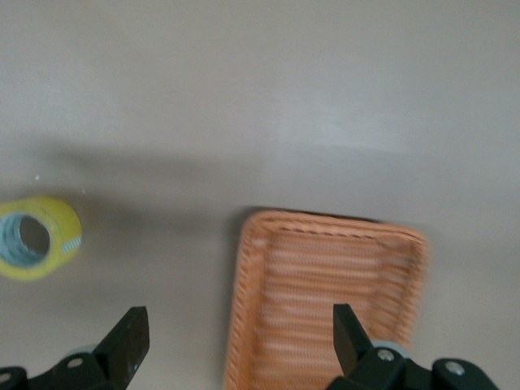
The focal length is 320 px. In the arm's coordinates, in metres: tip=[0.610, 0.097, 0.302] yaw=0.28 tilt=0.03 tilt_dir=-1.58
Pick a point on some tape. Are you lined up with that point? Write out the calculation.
Tape: at (41, 227)
Where the gripper would land: (254, 209)
Offset right in the picture ≈ -0.306 m
Offset up in the picture ≈ -0.020 m
Picture right, in the arm's axes = (cos(yaw), sin(yaw)) = (cos(0.28), sin(0.28)) = (0.961, 0.276)
Picture up, in the arm's axes = (-sin(yaw), cos(yaw)) = (-0.276, 0.961)
Move = offset right · picture right + offset up · picture up = -0.306 · (0.961, 0.276) + (-0.020) · (-0.276, 0.961) = (-0.289, -0.104) m
Target = tip + move = (0.610, 0.097) + (-0.289, -0.104) = (0.321, -0.007) m
Distance to move = √((-0.289)² + (-0.104)²) = 0.307 m
Lined up (within 0.02 m)? 0.307 ≥ 0.02, so no
